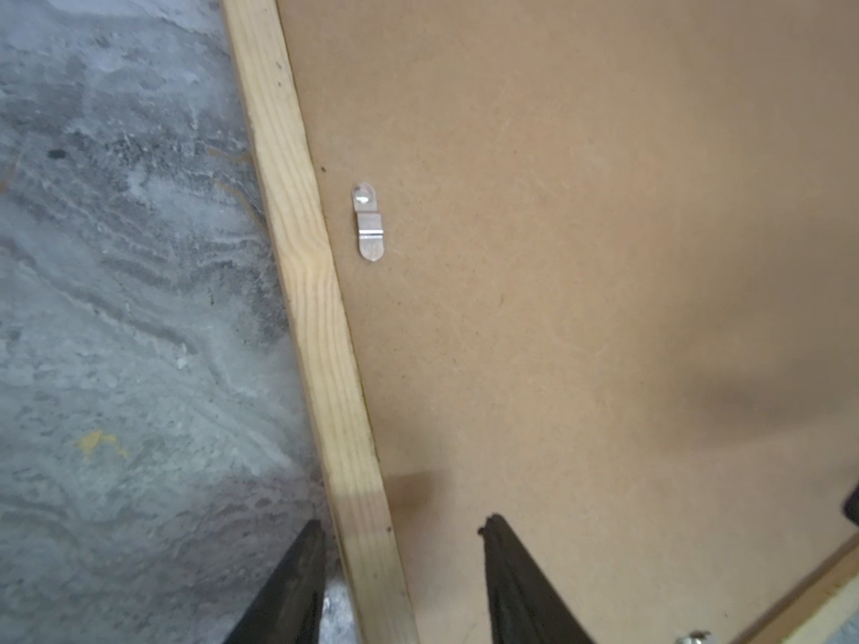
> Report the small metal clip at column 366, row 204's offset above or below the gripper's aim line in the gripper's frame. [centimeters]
6.8 cm up.
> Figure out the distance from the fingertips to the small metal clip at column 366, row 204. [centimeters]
9.5 cm.
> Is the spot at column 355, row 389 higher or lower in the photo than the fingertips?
Higher.
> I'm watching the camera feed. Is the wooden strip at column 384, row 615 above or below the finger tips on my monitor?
Below.
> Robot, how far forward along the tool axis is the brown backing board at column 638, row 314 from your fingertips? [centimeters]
7.7 cm.
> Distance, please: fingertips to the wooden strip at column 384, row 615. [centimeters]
2.0 cm.
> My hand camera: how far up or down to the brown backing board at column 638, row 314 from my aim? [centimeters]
2.5 cm up.
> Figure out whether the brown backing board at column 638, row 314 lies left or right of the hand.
Right.
